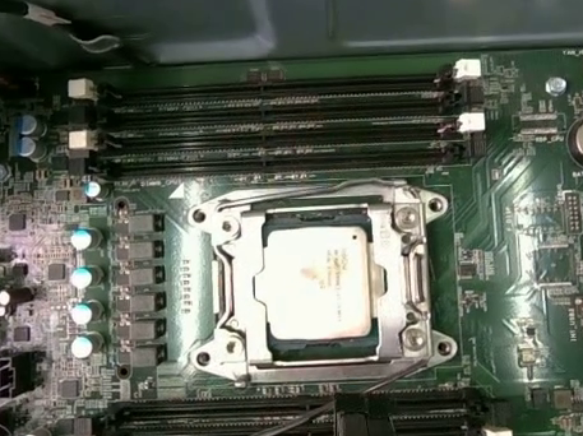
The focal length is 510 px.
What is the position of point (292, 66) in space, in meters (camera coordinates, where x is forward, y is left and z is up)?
(0.205, -0.001, 0.062)

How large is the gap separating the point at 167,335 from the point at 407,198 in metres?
0.109

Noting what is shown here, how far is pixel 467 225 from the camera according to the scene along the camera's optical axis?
0.196m

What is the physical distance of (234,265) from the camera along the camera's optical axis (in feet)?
0.647

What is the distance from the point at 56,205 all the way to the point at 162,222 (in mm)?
44

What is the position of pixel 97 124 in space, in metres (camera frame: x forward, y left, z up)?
(0.199, 0.075, 0.037)

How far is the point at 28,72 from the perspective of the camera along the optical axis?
214 mm

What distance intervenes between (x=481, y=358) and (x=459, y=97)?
102 millimetres

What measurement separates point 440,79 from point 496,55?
0.095ft

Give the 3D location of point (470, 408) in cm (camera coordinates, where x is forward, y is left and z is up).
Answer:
(18.5, -6.7, -7.1)

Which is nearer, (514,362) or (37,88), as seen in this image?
(514,362)

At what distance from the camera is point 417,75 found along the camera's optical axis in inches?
7.75

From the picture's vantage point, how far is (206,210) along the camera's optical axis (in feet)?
0.670

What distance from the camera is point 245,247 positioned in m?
0.197

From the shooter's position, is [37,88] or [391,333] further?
[37,88]

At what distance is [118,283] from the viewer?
20.7cm

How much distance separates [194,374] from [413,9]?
0.521 feet

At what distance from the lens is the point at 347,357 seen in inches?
7.70

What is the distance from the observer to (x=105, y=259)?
0.208 meters

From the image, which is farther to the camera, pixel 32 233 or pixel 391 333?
pixel 32 233

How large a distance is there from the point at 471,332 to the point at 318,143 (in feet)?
0.314
